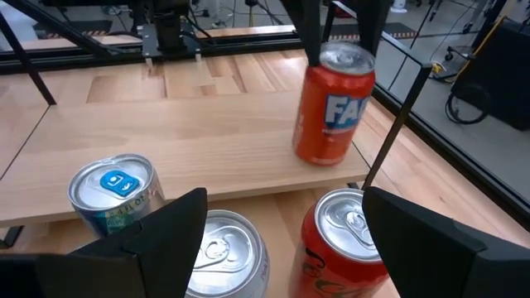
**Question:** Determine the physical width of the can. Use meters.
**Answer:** 0.061 m

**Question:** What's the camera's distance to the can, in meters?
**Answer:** 0.248 m

